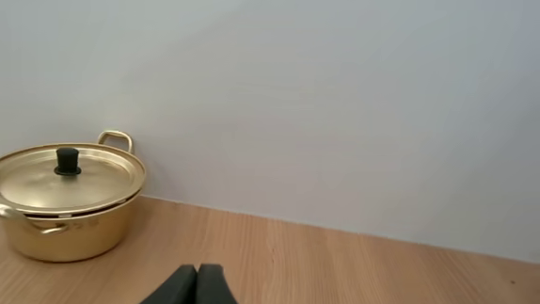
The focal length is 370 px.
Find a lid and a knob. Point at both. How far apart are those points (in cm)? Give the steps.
Lid: pixel (54, 179), depth ≈ 38.0 cm
Knob: pixel (66, 153), depth ≈ 38.4 cm
Gap in the image plane ≈ 2.9 cm
Depth gap = 38.4 - 38.0 = 0.4 cm
Straight-line distance = √(gap in the image plane² + depth gap²) = √(2.9² + 0.4²) = 2.9 cm
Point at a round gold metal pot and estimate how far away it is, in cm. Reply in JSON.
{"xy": [62, 215], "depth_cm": 33.1}
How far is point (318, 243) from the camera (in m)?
0.484
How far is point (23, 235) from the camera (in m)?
0.347
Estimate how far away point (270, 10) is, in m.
0.403
